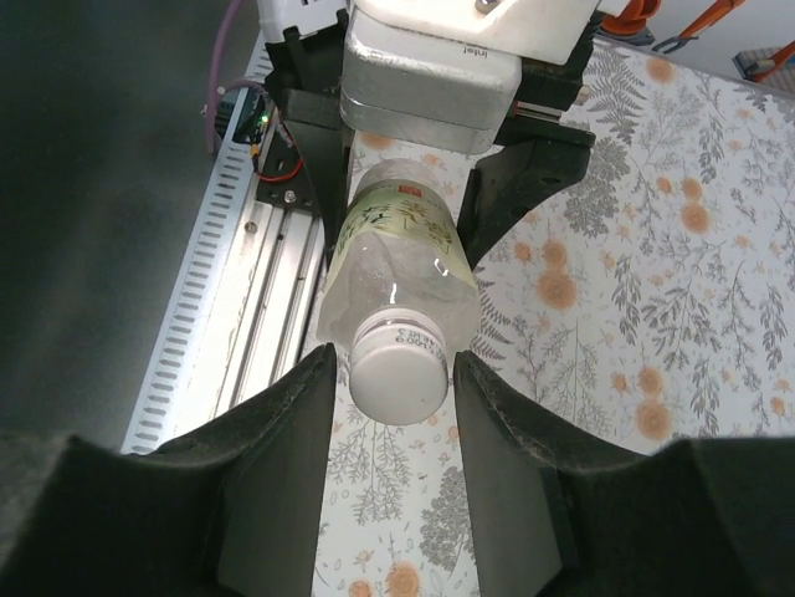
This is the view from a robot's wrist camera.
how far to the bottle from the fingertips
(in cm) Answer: Around 2.0 cm to the bottle.
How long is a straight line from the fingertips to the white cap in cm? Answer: Approximately 0.9 cm.
